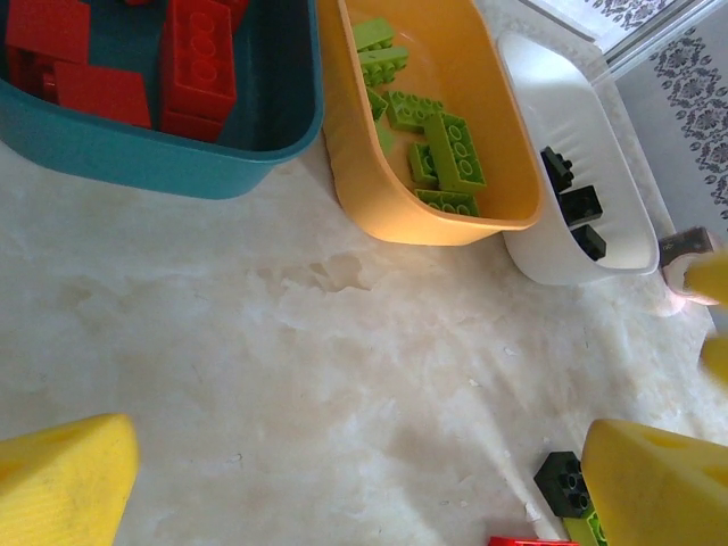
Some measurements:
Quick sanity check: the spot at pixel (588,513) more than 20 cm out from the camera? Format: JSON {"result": true}
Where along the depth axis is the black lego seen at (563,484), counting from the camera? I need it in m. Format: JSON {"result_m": 0.318}
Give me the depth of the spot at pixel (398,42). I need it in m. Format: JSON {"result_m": 0.412}
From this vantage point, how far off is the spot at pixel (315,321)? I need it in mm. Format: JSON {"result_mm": 272}
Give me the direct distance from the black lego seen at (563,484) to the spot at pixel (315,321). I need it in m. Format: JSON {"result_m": 0.217}
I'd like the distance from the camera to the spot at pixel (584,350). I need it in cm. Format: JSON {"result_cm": 41.4}
